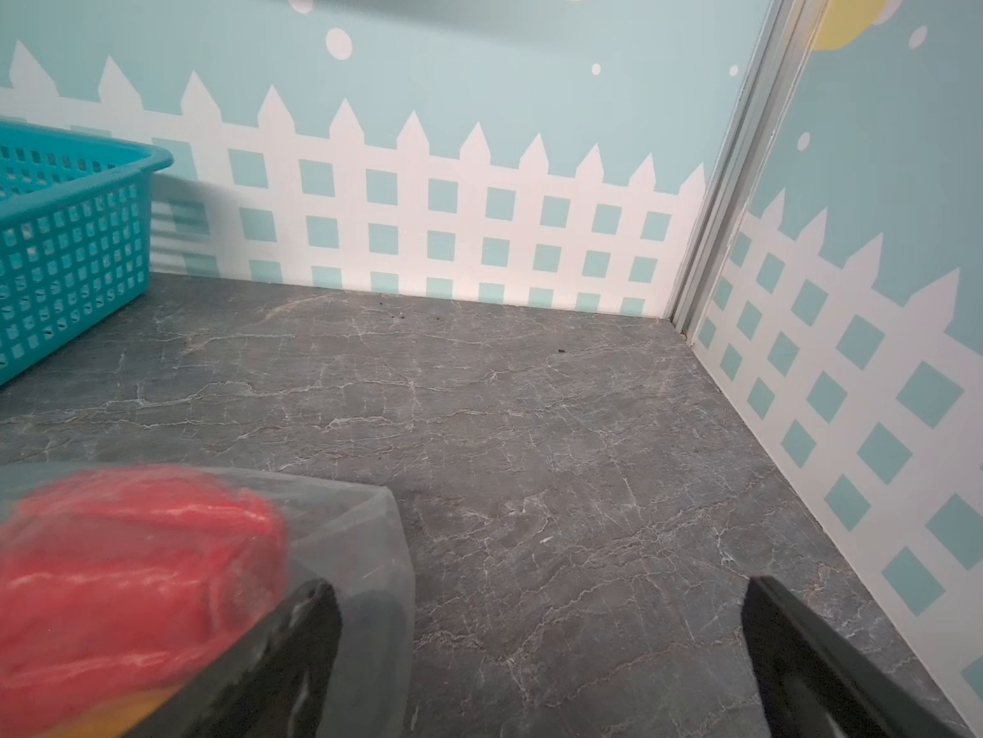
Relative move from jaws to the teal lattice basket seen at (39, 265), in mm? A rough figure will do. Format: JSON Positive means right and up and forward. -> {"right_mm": -302, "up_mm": 21, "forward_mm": 200}
